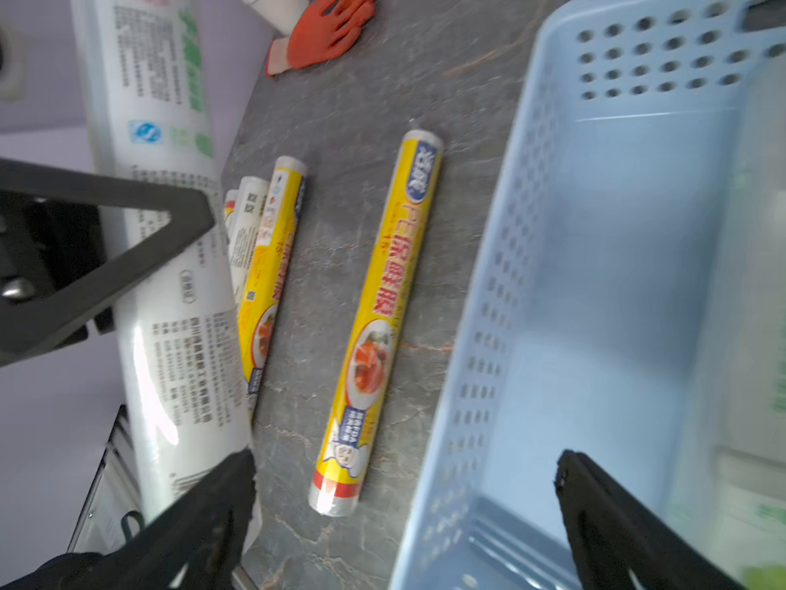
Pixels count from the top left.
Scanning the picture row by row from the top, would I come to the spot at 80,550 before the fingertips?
no

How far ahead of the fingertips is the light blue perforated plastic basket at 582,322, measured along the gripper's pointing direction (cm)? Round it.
13

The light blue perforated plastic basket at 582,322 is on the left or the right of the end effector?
right

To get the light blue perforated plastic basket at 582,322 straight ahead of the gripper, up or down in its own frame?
down

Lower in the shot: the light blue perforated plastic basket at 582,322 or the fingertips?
the fingertips

